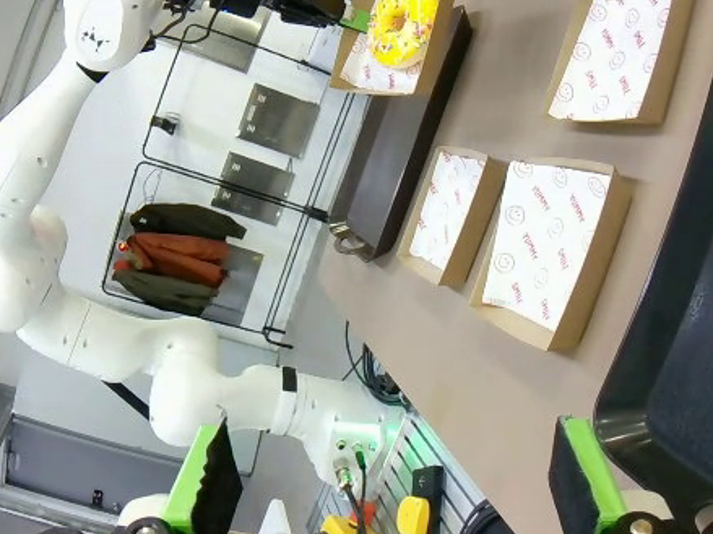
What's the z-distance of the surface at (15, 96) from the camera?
11.3 feet.
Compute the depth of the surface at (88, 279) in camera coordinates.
13.3 feet.
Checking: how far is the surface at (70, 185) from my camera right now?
12.7 feet.
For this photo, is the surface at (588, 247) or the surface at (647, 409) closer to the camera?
The surface at (647, 409).
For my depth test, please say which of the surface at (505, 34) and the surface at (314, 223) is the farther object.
The surface at (314, 223).
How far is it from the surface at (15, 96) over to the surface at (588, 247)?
13.5 feet.
